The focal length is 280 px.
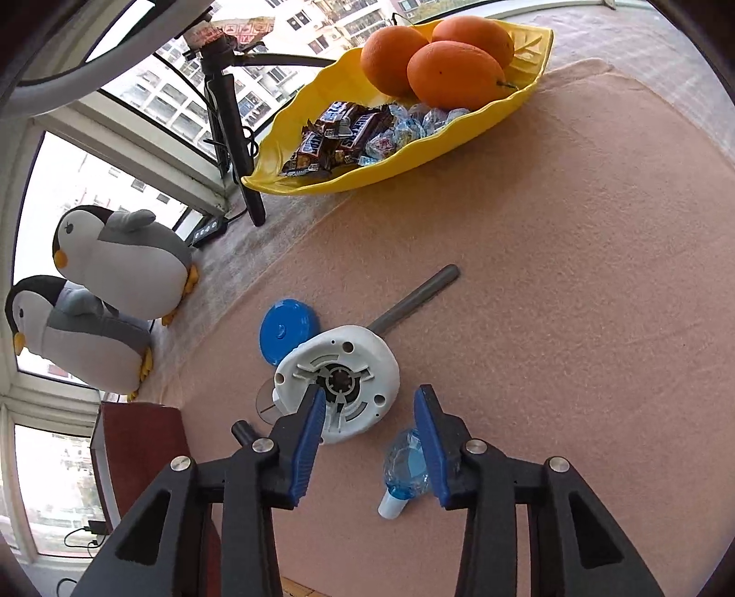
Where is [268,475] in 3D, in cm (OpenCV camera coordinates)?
(-2.9, 4.5, 6.8)

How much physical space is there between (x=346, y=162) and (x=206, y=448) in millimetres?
297

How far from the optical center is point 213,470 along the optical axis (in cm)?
6.8

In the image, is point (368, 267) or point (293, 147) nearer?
point (368, 267)

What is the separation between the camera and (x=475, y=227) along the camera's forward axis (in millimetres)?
160

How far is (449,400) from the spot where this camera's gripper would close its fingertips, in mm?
46

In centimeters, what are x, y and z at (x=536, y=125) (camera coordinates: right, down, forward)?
(12.9, -14.9, 15.2)

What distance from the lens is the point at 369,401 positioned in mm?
127

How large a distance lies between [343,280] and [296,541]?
204mm

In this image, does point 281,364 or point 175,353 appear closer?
point 281,364

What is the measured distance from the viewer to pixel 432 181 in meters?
0.183

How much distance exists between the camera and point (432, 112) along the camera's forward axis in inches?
6.31

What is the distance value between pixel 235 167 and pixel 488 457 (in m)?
0.286

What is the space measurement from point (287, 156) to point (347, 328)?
0.190m

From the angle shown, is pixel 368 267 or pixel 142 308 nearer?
pixel 368 267

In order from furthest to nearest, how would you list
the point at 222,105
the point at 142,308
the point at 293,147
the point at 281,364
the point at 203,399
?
1. the point at 142,308
2. the point at 203,399
3. the point at 293,147
4. the point at 222,105
5. the point at 281,364

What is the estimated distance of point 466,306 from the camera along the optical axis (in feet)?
0.500

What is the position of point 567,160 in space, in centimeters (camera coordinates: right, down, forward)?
(13.6, -10.8, 13.6)

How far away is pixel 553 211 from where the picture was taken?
13.7 centimetres

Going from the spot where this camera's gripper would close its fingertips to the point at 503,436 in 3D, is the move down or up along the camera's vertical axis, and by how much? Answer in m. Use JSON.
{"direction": "down", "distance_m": 0.025}

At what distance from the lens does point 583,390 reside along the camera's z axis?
11.1 cm

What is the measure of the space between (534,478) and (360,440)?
115 millimetres

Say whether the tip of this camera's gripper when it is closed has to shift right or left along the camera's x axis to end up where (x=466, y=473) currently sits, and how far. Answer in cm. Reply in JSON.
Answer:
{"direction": "right", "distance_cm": 2.7}

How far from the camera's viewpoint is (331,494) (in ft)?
0.529

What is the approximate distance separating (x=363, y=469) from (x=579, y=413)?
12.8cm

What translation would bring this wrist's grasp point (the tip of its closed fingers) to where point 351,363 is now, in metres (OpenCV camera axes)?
(-0.009, -0.016, -0.001)

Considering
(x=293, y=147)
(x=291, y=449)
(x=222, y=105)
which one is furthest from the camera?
(x=293, y=147)
